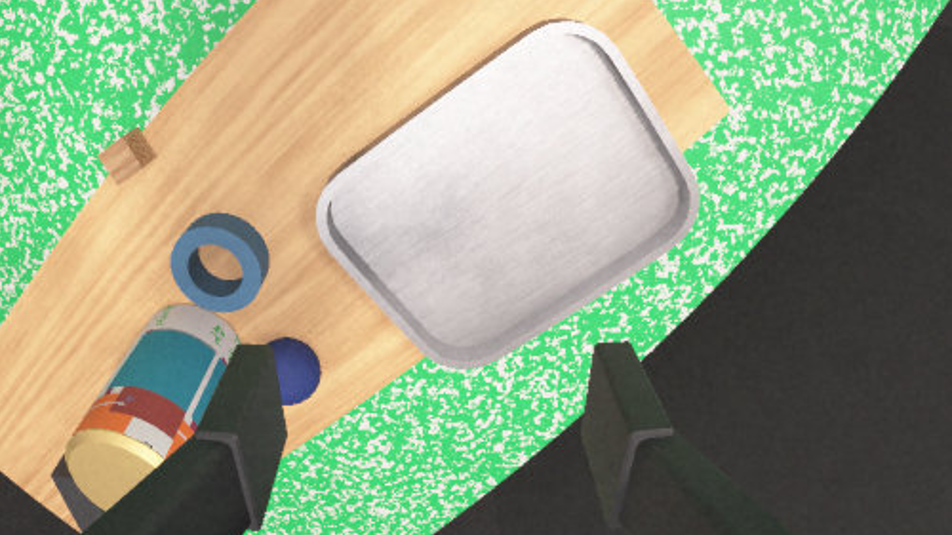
Does the TCP fall short of the can after 6 centimetres along its heading? Write 1 for yes and 0 for no.

1

how much further does the gripper need to advance to be level with the cube seen at (126, 157)
(Unit: cm) Round it.

About 18 centimetres

Are my finger tips less than 30 centimetres off from the tray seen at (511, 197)? Write 1 for yes and 0 for no.

1

